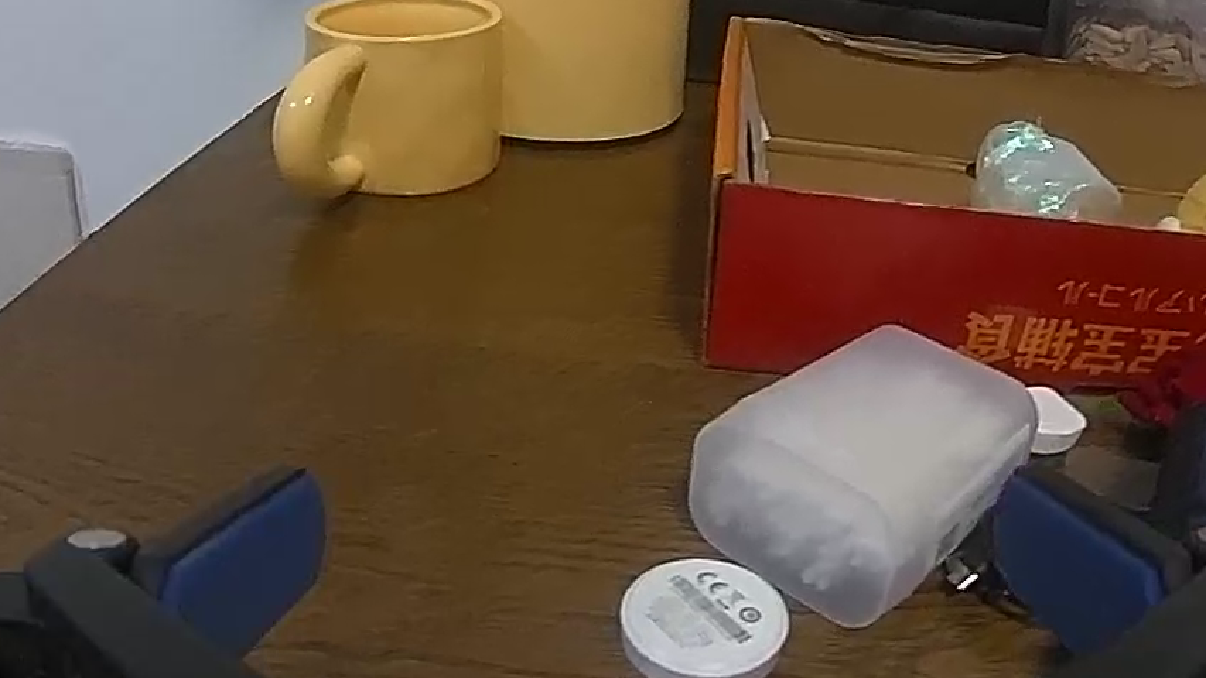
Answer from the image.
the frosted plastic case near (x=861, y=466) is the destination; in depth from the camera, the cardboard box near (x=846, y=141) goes closer
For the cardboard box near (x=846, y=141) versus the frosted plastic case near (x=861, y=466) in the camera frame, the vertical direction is up.
